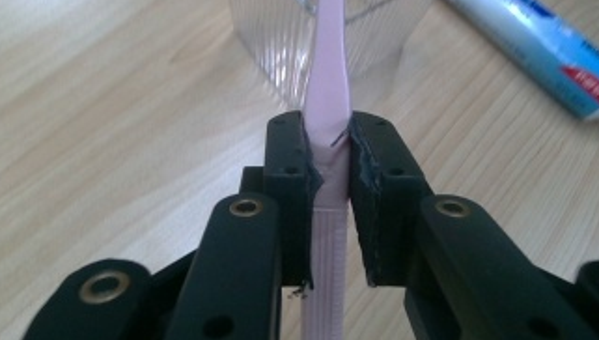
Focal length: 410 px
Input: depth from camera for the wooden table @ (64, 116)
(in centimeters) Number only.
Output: 25.3
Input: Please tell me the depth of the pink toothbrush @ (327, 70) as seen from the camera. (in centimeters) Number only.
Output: 9.0
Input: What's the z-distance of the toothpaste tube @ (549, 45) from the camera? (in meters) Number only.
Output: 0.268
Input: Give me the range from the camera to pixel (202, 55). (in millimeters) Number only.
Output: 274
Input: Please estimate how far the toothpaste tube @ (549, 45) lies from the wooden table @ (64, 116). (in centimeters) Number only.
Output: 32.1
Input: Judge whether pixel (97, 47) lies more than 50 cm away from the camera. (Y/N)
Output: N
